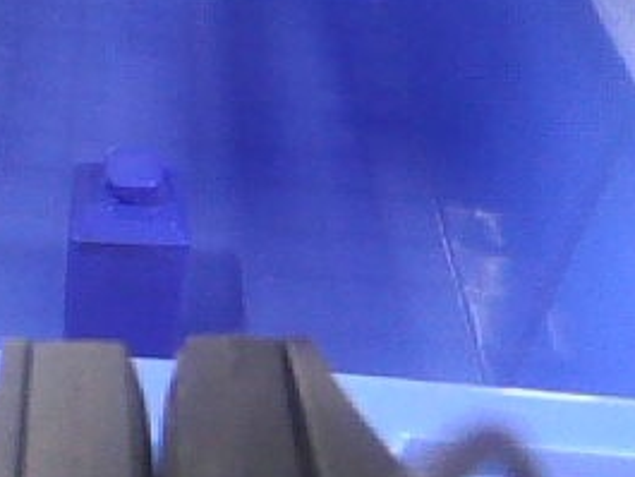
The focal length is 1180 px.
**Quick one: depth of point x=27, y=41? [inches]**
25in

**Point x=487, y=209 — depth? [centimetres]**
52cm

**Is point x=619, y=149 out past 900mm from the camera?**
No

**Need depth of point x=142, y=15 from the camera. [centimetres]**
67cm

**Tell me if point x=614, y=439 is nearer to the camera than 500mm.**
Yes

